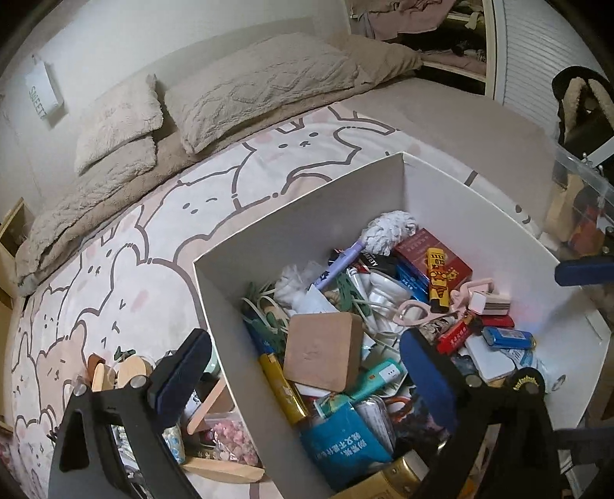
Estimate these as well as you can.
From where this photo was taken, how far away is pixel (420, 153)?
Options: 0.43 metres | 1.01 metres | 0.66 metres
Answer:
0.43 metres
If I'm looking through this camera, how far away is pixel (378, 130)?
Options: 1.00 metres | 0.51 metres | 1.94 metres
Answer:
0.51 metres
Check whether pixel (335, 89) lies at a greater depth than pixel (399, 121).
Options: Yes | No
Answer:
Yes
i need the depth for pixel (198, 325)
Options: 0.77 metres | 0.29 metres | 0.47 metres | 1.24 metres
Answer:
0.29 metres
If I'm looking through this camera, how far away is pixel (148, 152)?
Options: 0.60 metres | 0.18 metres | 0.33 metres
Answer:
0.60 metres
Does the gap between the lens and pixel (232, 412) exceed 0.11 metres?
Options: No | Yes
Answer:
Yes
